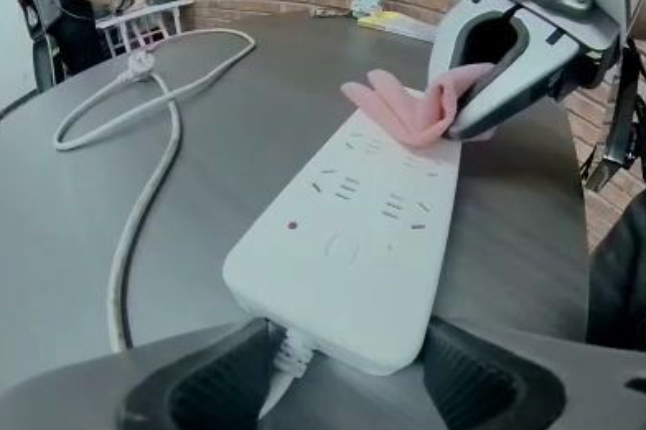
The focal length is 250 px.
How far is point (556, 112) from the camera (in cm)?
32.3
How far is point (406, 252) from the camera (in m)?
0.107
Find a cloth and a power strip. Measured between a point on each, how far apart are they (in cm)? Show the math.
Cloth: pixel (414, 122), depth ≈ 15.3 cm
Power strip: pixel (340, 262), depth ≈ 10.1 cm
Difference in the image plane ≈ 8.8 cm
Depth difference = 15.3 - 10.1 = 5.2 cm
Total distance = √(difference in the image plane² + depth difference²) = √(8.8² + 5.2²) = 10.2 cm
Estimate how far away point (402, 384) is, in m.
0.094
